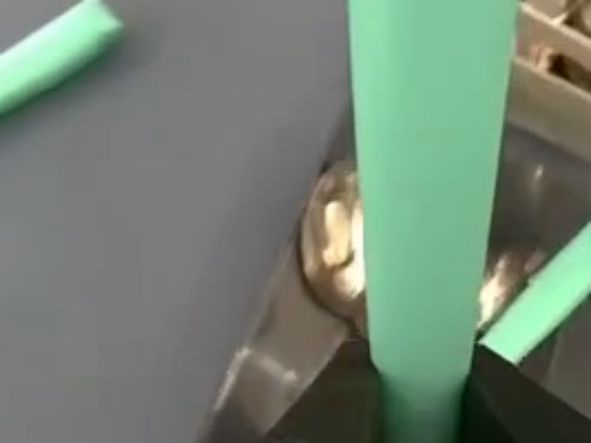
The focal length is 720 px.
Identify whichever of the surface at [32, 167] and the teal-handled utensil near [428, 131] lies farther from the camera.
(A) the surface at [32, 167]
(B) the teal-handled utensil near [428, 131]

(A) the surface at [32, 167]

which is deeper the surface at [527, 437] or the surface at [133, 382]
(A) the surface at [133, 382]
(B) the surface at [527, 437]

(A) the surface at [133, 382]

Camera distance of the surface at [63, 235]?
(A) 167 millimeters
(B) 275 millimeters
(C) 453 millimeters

(B) 275 millimeters

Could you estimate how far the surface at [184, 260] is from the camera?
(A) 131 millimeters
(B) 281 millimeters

(B) 281 millimeters

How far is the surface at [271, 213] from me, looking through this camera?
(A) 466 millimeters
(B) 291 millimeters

(B) 291 millimeters

